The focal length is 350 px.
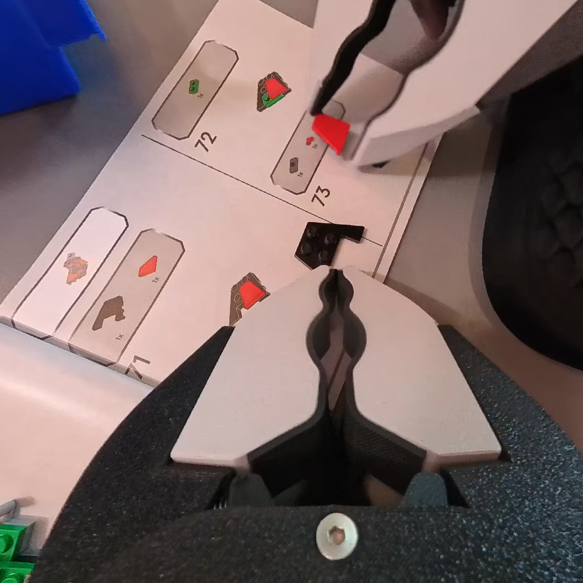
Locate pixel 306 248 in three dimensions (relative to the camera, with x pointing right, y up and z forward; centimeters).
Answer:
(0.8, 1.8, 14.8)

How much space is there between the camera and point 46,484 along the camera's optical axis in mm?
128

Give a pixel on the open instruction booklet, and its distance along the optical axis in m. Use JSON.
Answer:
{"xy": [214, 202], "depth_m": 0.156}

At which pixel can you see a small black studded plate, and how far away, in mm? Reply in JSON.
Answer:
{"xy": [326, 244], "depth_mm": 151}

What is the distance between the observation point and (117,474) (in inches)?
2.62

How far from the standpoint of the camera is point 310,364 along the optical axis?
83 millimetres

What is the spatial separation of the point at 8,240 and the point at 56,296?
29mm

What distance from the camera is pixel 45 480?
12.9cm

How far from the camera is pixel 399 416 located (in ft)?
0.225

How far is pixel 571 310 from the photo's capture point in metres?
0.134

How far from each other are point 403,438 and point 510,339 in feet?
0.375

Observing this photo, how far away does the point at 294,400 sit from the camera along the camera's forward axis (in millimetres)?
75

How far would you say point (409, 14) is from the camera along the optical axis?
0.184m

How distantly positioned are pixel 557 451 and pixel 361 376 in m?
0.040

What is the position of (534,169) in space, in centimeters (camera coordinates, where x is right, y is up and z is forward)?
(11.3, 5.7, 14.8)

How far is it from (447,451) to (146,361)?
0.377 ft
